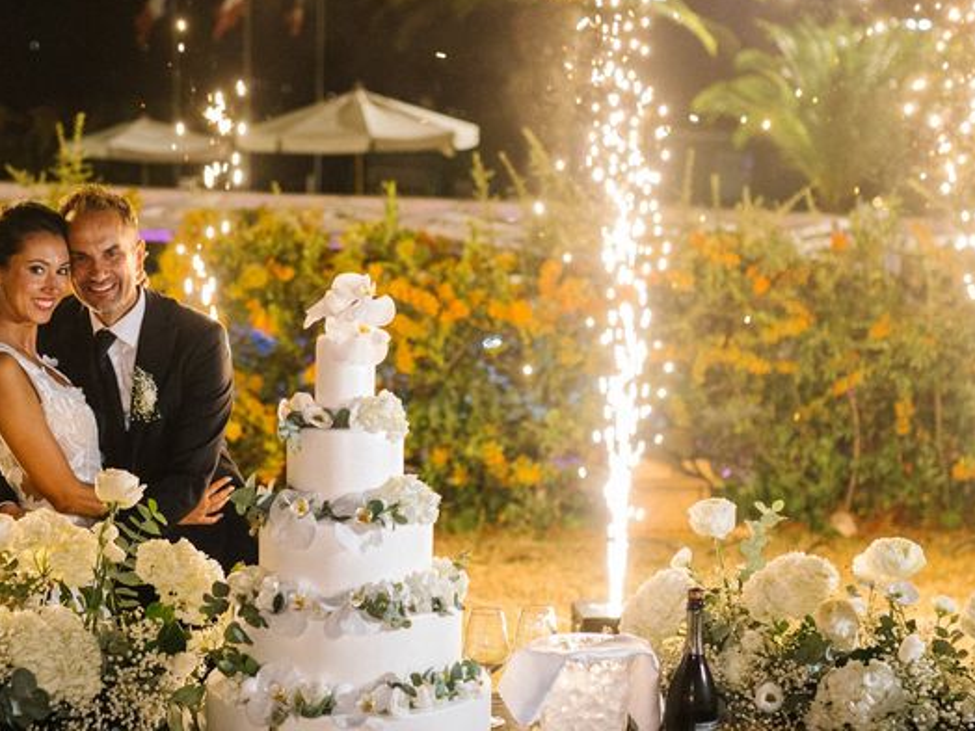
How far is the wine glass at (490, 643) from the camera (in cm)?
409.4
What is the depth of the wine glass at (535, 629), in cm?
414.5
